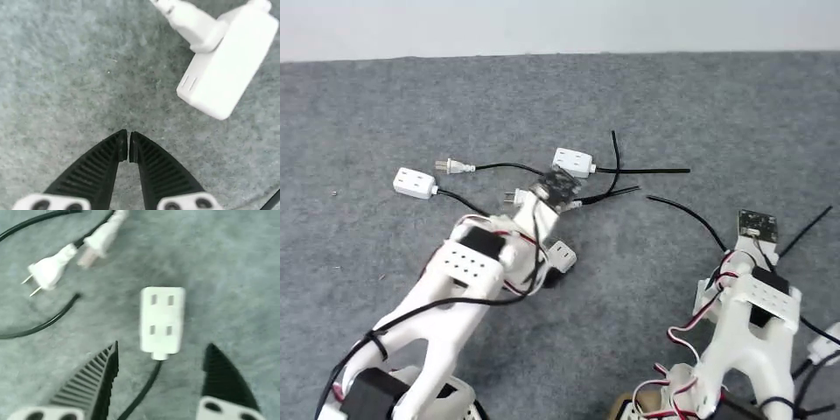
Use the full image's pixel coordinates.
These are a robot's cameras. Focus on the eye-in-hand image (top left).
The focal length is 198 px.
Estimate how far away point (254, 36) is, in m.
0.081
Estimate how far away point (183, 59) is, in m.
0.111
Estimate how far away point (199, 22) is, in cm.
8.2
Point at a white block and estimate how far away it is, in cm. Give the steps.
Position in the image: (227, 74)
Opposite edges: (198, 109), (259, 8)
Apparent size = √((259 − 198)² + (109 − 8)²) = 118 px
Real size ≈ 4.7 cm
Depth = focal length × real size / apparent size = 198 × 4.7 / 118 = 7.9 cm
